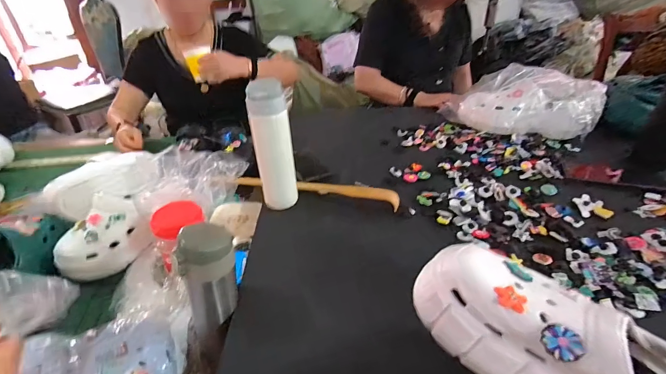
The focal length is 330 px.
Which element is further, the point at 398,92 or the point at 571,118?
the point at 398,92

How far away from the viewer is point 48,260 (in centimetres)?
58.8

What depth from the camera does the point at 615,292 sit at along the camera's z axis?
1.456 ft

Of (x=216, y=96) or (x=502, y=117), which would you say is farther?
(x=216, y=96)

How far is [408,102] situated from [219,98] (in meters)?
0.643

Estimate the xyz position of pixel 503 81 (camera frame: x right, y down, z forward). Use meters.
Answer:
(0.421, -0.263, 0.843)

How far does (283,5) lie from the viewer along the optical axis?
259.2 cm

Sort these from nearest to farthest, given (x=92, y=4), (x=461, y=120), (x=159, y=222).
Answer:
(x=159, y=222)
(x=461, y=120)
(x=92, y=4)

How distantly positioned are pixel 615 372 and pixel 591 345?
0.063 feet

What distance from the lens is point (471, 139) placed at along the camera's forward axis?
79.0 centimetres

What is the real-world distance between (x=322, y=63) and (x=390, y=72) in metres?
1.385

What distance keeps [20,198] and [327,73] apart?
6.683 feet

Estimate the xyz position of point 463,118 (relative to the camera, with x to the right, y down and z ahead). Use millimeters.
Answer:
(327, -173, 851)

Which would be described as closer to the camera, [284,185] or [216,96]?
[284,185]

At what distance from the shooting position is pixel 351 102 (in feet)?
5.071

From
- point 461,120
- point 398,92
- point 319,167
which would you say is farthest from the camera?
point 398,92

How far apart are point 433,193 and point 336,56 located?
2076 millimetres

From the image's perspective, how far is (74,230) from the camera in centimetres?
58.9

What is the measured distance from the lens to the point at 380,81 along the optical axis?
1.122 m

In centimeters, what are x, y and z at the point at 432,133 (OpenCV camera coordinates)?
(24.6, -13.4, 84.2)

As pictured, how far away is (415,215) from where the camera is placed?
0.602m

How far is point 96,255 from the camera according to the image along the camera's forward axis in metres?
0.582

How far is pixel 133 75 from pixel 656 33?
1779mm
